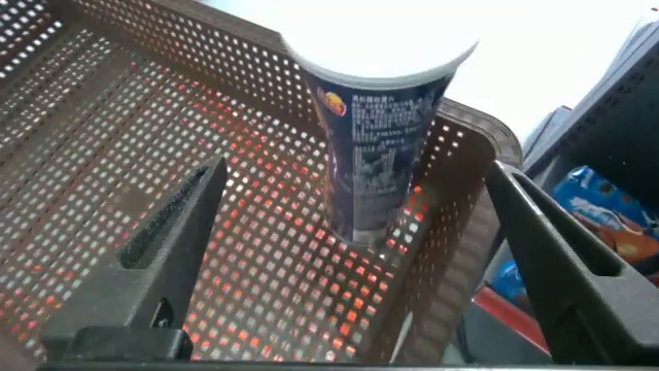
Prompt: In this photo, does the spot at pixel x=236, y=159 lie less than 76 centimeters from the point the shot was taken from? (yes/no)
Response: yes

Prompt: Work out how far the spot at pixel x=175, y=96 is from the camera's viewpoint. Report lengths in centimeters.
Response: Maybe 36.5 centimeters.

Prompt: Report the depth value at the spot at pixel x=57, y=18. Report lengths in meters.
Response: Around 0.422 meters.

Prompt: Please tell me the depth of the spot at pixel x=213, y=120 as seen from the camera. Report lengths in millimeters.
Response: Around 351 millimeters.

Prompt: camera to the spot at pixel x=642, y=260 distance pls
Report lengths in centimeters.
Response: Depth: 48.0 centimeters.

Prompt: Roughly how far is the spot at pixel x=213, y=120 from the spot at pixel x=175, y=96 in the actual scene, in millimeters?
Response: Looks like 57 millimeters.

